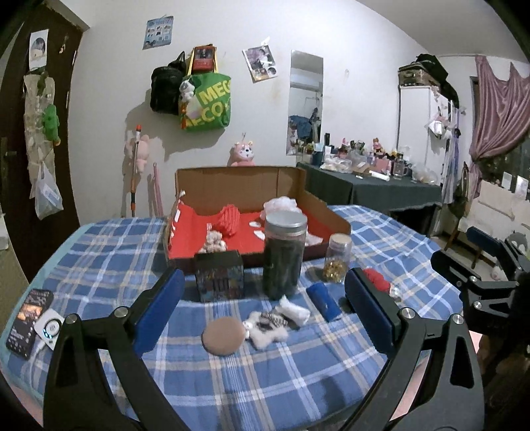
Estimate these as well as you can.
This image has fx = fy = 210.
**Please work out how wide the dark patterned box at pixel [218, 277] is. In millimetres, please. Digits only.**
67

**What is the depth value of the tall dark jar at pixel [285, 257], in millimetres? Digits only.**
262

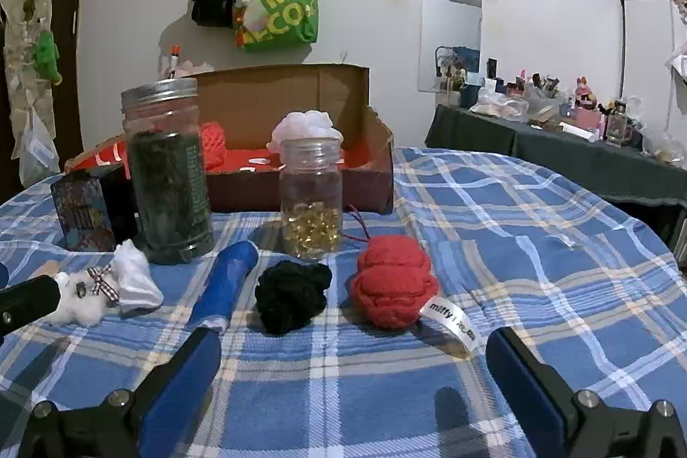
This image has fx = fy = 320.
**Please work out how wide the black woolly ball at pixel [291, 294] is. In millimetres, please. Digits only.**
36

**What is the depth value of the white pouf at pixel [304, 128], in millimetres? Digits only.**
383

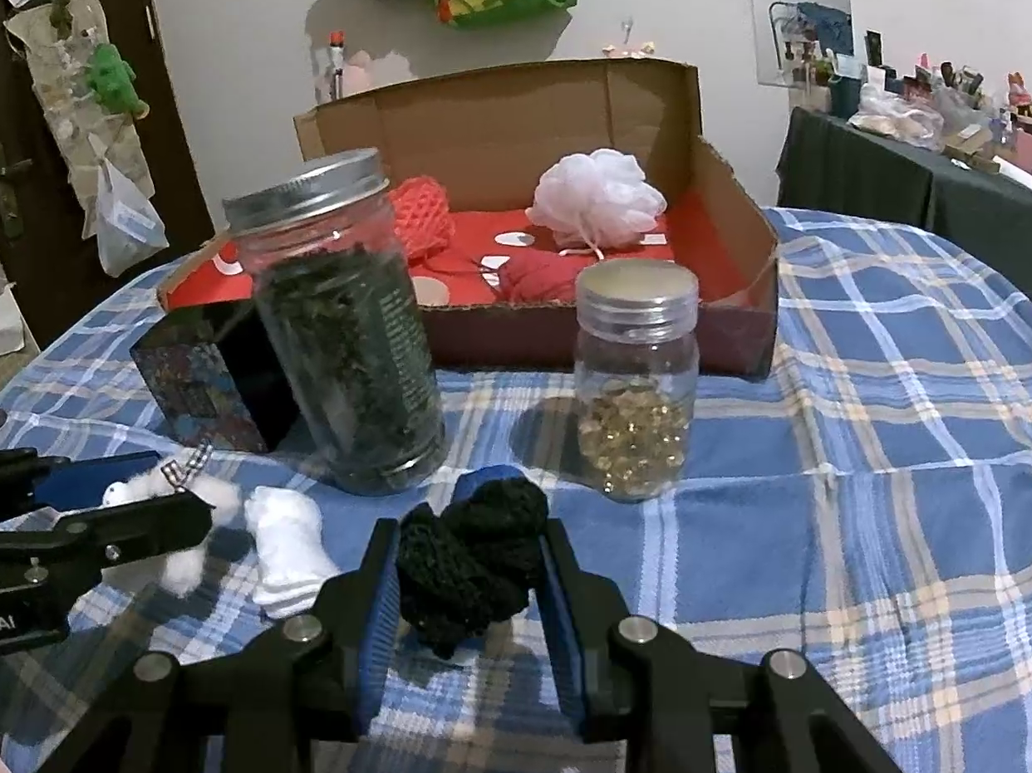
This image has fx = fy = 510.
**Please work out how wide the big jar at pixel [350, 344] is. In millimetres, please. Digits only.**
53

**What is the depth value of the big jar at pixel [350, 344], in millimetres? Digits only.**
163

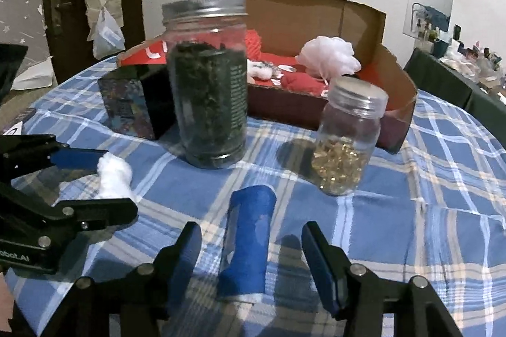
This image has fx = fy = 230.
**Please work out how wide the blue roll at pixel [249, 246] is. In millimetres, please. Digits only.**
26

**What is the depth value of the white pouf at pixel [329, 56], in millimetres? Digits only.**
279

